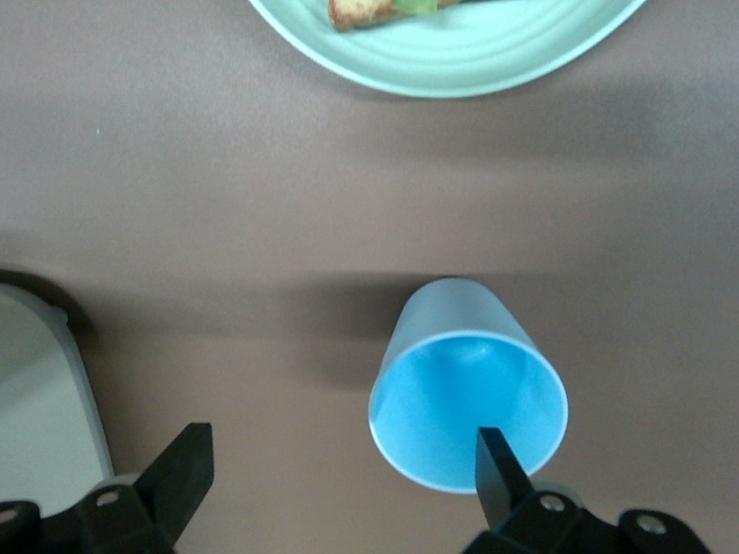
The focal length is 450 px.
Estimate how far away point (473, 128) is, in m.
0.21
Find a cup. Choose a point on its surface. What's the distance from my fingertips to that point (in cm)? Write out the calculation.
Where the fingertips would meet: pixel (345, 451), depth ≈ 16.4 cm
Cup: pixel (463, 369), depth ≈ 25.6 cm
Ahead = object depth − fingertip depth = 25.6 − 16.4 = 9.2 cm
Right of the fingertips ≈ 6.2 cm
Down from the fingertips ≈ -1.2 cm
Total distance = √(ahead² + right² + down²) = √(9.2² + 6.2² + (-1.2)²) = 11.2 cm
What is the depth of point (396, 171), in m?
0.22
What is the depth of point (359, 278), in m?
0.25
